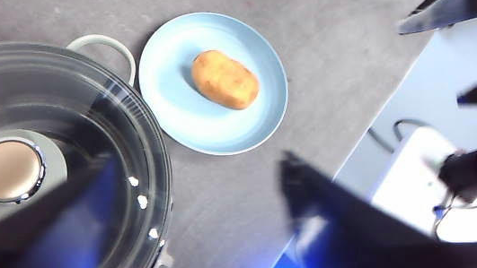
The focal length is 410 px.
Should the robot move its gripper left or right to line up with the potato? right
Moving the potato toward the lid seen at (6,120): is that a move to the left or to the right in this view? left
Judging by the photo, is the lid more to the left or more to the right than the plate seen at (210,127)? left
Is the lid located up or down from the potato, as seen in the picture? down
